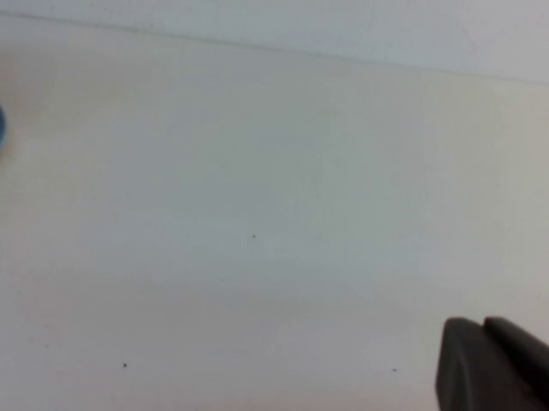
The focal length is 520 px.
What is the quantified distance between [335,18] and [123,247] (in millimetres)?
362

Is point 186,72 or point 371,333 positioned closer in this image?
point 371,333

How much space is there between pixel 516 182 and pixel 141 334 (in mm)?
335

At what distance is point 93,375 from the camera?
0.26m

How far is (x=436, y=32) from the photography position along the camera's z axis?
560 mm

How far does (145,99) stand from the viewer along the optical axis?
0.46 meters

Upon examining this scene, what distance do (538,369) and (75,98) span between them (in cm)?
43.2

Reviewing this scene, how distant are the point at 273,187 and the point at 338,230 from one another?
0.204 ft

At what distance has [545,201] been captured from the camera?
0.43 meters

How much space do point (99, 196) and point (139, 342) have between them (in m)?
0.12

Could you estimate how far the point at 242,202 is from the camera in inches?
14.77

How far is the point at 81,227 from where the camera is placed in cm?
33.5

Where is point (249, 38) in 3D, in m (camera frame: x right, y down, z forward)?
(-0.026, -0.195, 0.572)

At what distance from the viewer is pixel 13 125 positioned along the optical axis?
15.88 inches

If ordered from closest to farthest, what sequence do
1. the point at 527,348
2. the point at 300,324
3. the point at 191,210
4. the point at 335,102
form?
1. the point at 527,348
2. the point at 300,324
3. the point at 191,210
4. the point at 335,102

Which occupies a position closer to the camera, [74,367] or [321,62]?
[74,367]

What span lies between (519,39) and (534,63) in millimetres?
37

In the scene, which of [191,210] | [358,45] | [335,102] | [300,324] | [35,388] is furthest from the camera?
[358,45]

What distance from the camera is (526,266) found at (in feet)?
1.21

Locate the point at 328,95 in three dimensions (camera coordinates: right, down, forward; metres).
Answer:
(0.055, -0.120, 0.514)

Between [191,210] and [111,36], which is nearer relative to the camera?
[191,210]

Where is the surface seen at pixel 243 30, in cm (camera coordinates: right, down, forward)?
(-3.2, -20.2, 56.6)

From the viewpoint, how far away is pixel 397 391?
28.0cm
